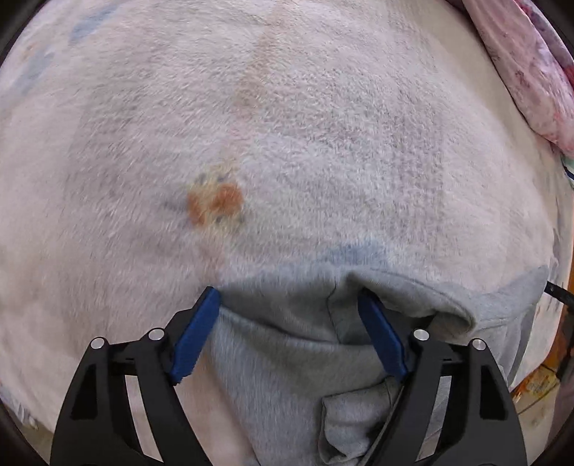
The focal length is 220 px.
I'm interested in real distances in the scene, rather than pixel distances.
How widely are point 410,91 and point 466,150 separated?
9.3 centimetres

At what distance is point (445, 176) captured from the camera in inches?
7.04

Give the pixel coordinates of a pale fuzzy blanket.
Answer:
(288,125)

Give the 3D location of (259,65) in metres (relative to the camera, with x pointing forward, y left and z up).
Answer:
(0.151, 0.023, 0.141)

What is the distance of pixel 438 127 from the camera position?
176 mm

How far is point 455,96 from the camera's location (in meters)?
0.177

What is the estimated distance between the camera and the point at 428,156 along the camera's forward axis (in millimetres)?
175

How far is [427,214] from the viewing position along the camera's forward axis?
0.581 feet

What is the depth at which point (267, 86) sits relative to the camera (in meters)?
0.154

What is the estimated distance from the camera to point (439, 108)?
17.5 cm

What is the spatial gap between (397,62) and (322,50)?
8.4 cm

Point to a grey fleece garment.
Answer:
(281,346)

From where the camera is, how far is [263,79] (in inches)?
6.03

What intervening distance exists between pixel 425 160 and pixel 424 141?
19 mm

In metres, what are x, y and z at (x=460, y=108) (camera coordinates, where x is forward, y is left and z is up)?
(0.179, -0.207, 0.150)

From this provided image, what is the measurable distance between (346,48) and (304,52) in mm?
46
